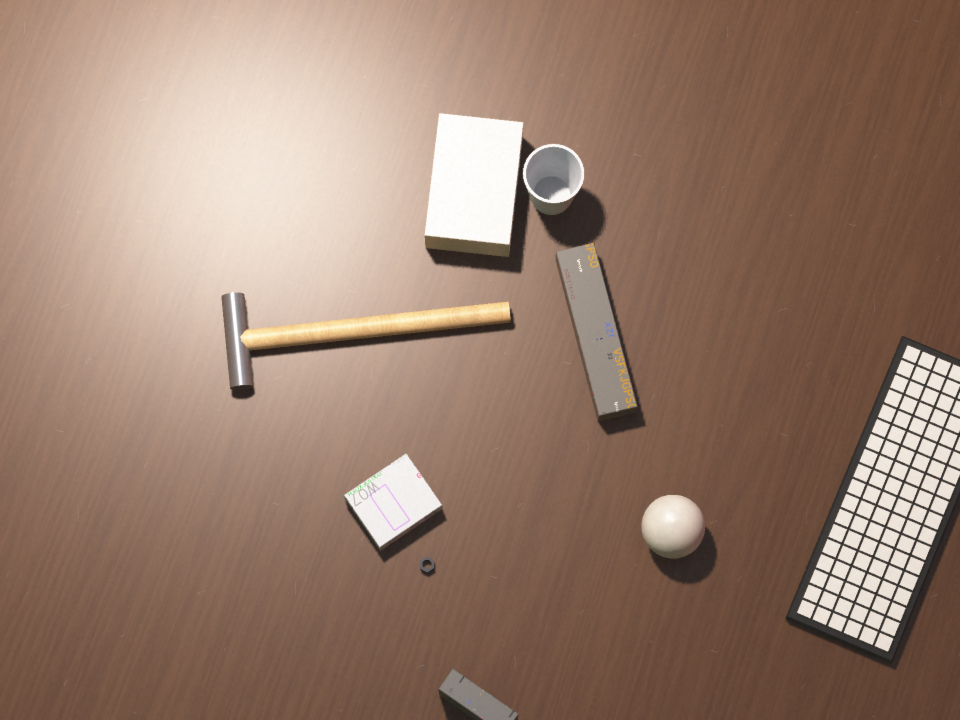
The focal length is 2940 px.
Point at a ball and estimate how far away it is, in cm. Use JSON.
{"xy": [673, 526], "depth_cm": 330.7}
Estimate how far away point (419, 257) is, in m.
3.446
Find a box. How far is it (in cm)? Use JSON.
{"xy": [474, 699], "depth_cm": 327.0}
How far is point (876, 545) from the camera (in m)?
3.358
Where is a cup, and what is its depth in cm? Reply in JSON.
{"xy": [553, 178], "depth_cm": 346.2}
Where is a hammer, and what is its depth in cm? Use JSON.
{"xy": [338, 330], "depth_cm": 340.2}
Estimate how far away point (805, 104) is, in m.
3.486
